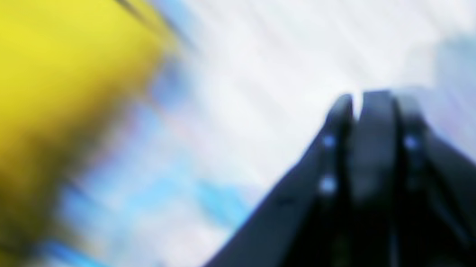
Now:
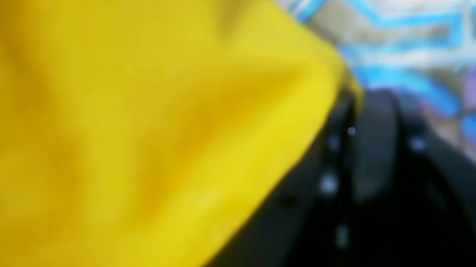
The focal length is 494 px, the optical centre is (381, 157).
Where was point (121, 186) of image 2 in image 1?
out of view
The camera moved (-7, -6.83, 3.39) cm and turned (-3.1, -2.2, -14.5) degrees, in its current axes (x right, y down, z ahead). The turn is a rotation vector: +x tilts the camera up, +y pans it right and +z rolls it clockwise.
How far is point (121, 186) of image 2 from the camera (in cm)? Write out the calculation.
Same point in image 1: out of view, so can't triangulate
Depth ≈ 10.5 cm
